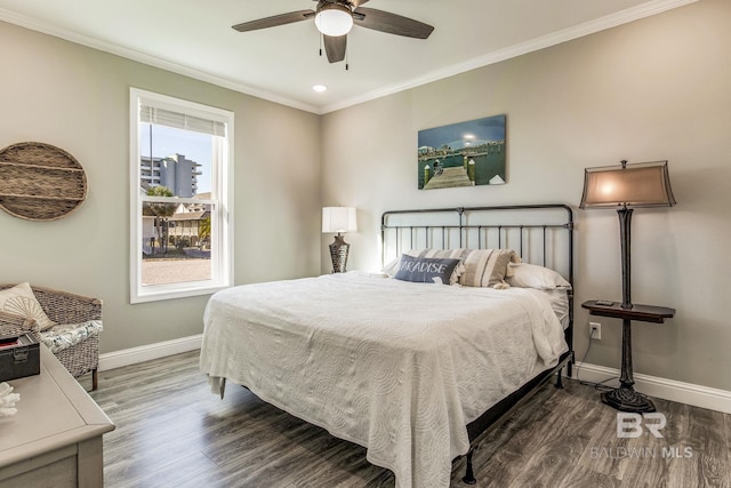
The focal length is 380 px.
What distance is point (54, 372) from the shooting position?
1.39 metres

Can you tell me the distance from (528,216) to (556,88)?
41.4 inches

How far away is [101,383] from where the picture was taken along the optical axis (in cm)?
297

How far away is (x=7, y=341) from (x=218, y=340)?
1154mm

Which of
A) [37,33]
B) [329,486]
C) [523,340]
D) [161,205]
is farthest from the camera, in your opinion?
[161,205]

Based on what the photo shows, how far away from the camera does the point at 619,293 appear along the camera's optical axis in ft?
9.25

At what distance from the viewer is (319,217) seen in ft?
16.7

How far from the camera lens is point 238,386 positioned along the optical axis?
2.93m

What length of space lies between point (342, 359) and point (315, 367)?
0.20 m

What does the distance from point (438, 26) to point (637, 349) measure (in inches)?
111

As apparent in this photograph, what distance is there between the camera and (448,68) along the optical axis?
367 centimetres

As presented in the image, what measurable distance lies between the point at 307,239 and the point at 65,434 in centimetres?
402

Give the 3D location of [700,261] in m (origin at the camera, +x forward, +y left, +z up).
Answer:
(2.53, -2.22, -0.11)

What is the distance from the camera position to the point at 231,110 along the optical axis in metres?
4.11

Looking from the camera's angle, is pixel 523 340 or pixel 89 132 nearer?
pixel 523 340

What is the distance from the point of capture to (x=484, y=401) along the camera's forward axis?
5.91 feet

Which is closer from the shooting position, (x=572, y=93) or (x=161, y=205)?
(x=572, y=93)

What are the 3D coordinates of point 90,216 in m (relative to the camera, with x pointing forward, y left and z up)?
(3.18, 2.29, 0.23)

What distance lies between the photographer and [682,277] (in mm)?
2590

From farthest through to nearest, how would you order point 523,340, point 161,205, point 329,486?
point 161,205 → point 523,340 → point 329,486

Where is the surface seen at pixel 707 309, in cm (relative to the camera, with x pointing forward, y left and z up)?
(252, -225, -43)

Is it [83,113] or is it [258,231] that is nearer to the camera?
[83,113]

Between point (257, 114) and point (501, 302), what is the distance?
3.44 m
